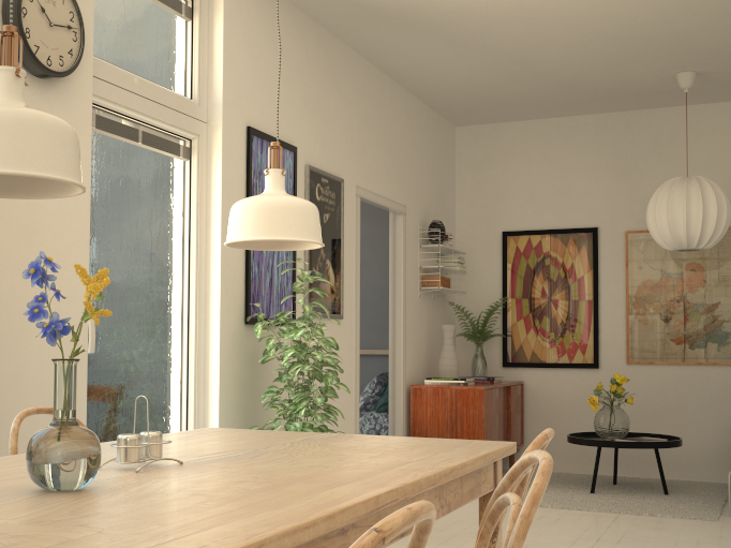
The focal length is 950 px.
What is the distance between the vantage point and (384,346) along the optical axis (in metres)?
8.37

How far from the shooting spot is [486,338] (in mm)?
7796

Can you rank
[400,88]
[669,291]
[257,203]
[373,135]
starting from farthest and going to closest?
[669,291] → [400,88] → [373,135] → [257,203]

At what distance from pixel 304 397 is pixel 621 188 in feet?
13.6

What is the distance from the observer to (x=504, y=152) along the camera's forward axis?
8104 mm

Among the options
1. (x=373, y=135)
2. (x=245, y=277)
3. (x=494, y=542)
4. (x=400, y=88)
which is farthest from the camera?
(x=400, y=88)

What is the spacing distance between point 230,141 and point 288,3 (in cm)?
109

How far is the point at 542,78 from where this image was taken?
6825 mm

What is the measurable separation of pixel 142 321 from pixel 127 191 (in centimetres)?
57

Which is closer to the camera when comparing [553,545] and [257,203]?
[257,203]

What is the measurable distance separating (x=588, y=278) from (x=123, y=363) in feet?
15.5

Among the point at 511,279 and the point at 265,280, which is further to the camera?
the point at 511,279

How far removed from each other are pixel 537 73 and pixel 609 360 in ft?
7.92

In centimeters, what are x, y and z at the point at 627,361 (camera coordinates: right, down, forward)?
(206, 70, 759)

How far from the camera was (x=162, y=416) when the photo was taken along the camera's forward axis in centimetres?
423

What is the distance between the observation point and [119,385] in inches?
155

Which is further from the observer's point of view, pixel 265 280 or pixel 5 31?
pixel 265 280

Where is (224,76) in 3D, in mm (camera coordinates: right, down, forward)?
(-684, -955, 4607)

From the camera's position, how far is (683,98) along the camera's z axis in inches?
290

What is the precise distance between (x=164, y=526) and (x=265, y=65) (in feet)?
13.3

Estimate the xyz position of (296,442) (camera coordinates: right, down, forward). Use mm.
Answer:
(-170, 413, 2314)

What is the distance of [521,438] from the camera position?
7758 millimetres

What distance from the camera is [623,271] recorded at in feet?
25.2
